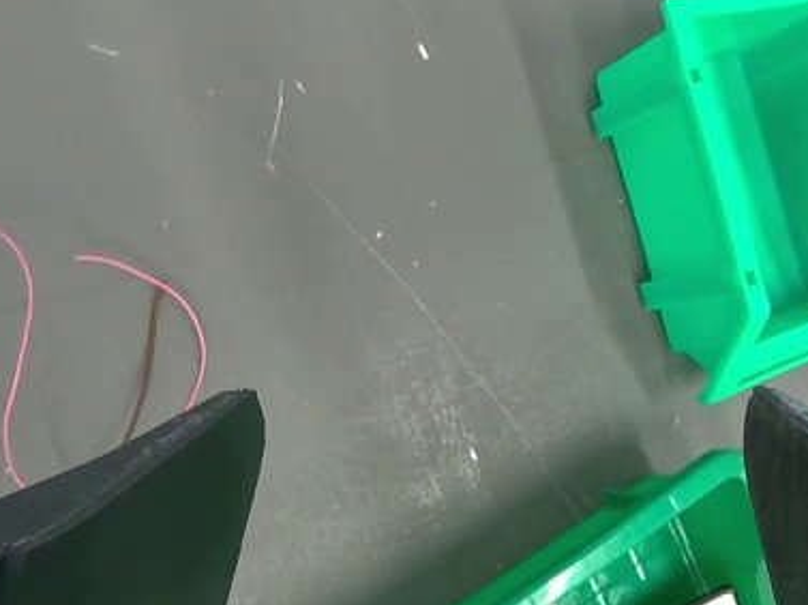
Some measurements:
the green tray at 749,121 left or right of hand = right
